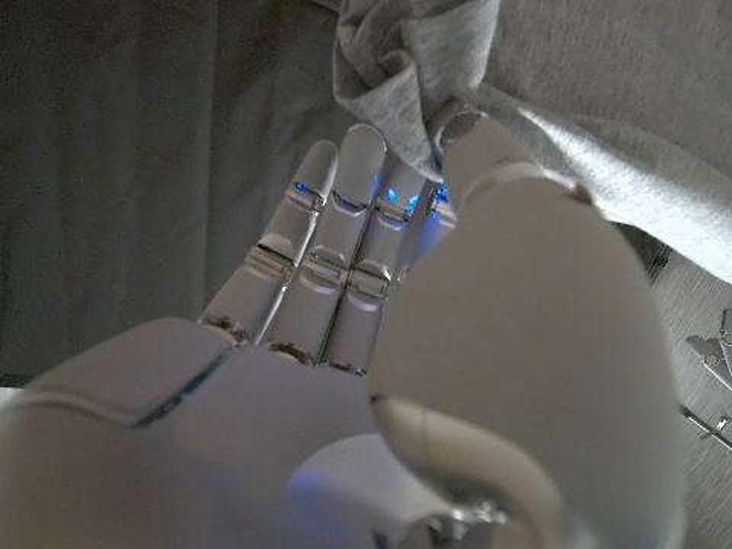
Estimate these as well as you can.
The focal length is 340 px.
Relative to the camera, the surface at [80, 197] sits at a depth of 60.6 centimetres.
The distance between the camera and the surface at [308, 25] comes out to 58.0 centimetres.
Measured from the camera, the surface at [221, 73] is 58.0 centimetres away.
As the crow flies, the surface at [19, 299] to the surface at [308, 25] is 70.7 centimetres.
Measured from the camera, the surface at [19, 299] sits behind the surface at [3, 49] by 12.4 centimetres.
